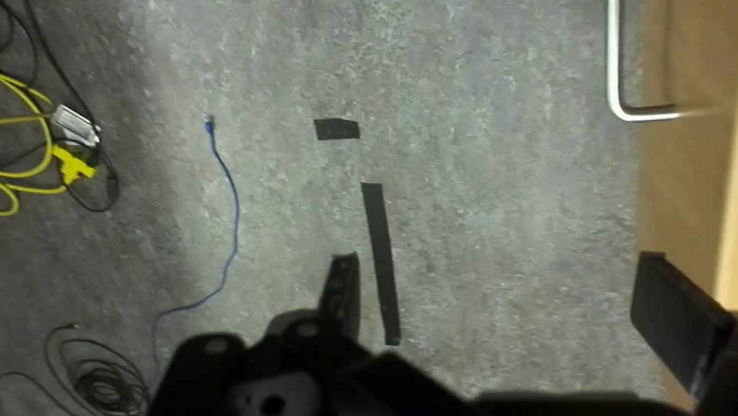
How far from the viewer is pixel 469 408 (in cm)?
8.4

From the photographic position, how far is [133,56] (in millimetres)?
1165

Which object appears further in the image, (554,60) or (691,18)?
(554,60)

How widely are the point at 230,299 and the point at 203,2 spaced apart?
78.8cm

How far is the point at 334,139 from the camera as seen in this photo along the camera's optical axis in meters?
1.169

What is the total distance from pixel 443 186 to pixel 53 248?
1106 millimetres

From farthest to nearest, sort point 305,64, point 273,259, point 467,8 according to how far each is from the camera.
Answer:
1. point 273,259
2. point 305,64
3. point 467,8

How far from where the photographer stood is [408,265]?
129.4cm

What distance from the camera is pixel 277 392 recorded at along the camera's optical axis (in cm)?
11.4

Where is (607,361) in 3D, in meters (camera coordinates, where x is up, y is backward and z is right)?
(-0.375, -1.252, 0.584)

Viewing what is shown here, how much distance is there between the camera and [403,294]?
134.5 centimetres

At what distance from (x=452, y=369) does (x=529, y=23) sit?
919 mm

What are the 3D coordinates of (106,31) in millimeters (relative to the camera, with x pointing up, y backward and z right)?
(375, -1147, -557)

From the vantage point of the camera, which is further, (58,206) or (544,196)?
(58,206)

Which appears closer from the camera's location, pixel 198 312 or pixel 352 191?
pixel 352 191

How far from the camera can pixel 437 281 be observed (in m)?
1.295

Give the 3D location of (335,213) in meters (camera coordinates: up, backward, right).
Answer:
(-0.013, -1.270, -0.081)

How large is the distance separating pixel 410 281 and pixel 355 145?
38.4 centimetres

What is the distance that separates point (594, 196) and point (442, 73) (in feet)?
1.351

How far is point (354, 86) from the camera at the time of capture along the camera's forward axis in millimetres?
1095

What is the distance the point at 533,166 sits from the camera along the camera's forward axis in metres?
1.086

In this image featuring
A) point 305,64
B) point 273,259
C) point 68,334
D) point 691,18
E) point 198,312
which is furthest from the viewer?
point 68,334

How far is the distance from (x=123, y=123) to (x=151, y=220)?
0.865ft
